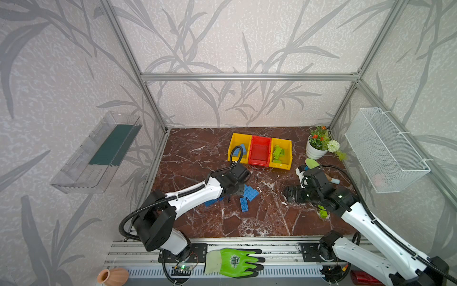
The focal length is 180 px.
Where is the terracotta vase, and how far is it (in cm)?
(111, 277), 61.4 cm
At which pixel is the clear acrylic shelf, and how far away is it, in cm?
(88, 170), 64.8 cm
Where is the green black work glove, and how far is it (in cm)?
(237, 263), 71.0 cm
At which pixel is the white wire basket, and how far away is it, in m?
(388, 168), 0.776 m
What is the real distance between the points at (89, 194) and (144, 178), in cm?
37.4
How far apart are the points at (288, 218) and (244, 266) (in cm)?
28.7
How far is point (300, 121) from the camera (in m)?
1.252
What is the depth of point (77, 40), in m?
0.615
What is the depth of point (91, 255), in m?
0.673
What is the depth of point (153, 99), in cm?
106.8
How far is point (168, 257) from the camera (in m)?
0.733
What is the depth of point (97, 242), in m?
0.703
